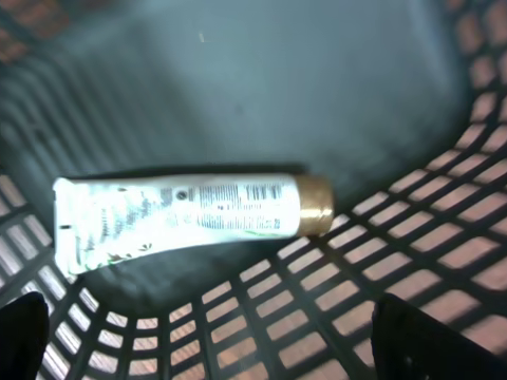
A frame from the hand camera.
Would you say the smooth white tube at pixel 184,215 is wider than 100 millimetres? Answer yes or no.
No.
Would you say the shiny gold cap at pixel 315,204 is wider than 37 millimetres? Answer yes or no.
No.
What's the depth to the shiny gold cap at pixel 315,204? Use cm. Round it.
Depth: 25 centimetres.
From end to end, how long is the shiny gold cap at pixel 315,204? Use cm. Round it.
around 5 centimetres
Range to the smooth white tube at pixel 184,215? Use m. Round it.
It's 0.25 metres away.
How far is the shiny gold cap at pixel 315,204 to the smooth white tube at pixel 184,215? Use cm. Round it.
It's about 10 centimetres.
